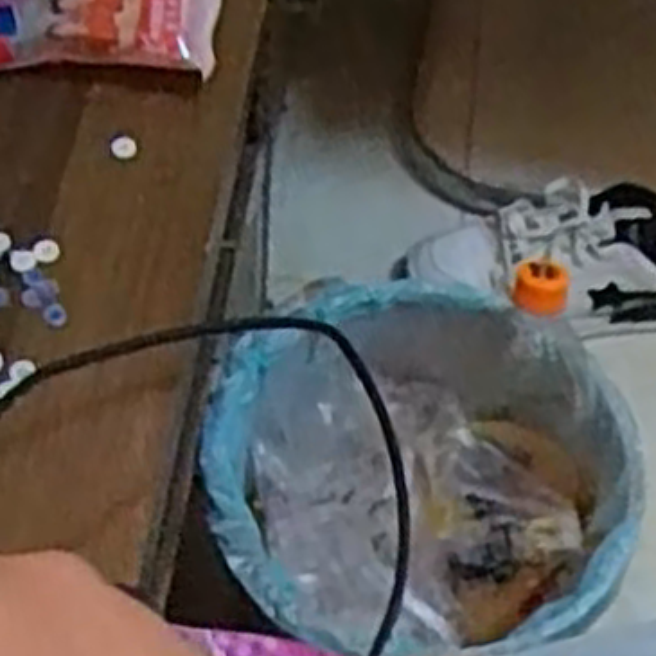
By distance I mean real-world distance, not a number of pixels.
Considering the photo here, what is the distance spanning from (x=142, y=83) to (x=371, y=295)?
0.843ft

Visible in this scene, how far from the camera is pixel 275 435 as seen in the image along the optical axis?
84.8 cm

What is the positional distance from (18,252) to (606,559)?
0.381m

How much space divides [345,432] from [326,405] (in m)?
0.022

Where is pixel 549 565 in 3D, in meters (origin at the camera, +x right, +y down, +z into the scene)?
(0.131, 0.142, 0.814)

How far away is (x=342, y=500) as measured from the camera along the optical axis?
2.694ft

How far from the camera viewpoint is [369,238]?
1186 millimetres

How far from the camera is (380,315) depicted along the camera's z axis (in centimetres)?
84.8

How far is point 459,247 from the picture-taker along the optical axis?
115.0cm

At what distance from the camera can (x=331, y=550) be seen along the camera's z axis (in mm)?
801

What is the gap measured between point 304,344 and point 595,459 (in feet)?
0.619

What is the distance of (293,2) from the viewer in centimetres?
108.2

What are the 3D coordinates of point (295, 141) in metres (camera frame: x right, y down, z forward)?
(-0.031, -0.175, 1.262)

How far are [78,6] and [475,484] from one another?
0.363 meters

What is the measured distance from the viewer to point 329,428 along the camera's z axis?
82.9 cm

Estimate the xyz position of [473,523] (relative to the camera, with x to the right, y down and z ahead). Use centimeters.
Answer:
(8.6, 11.6, 80.6)

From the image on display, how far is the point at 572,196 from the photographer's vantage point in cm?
113.0
